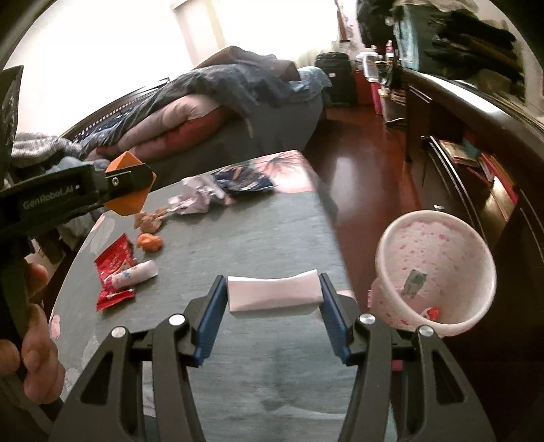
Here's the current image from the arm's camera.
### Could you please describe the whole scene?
A black gripper reaches over a grey table with a few small items on it, including something red, some orange pieces and crumpled wrappers. A round white container sits to the right of the table, and dark fabric and reddish cushions are piled up behind it. Bright windows light the cluttered room from the back.

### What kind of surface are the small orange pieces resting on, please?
A grey tabletop.

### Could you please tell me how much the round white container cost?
Sorry, the photo can't show that.

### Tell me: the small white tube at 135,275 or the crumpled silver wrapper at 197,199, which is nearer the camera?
The small white tube.

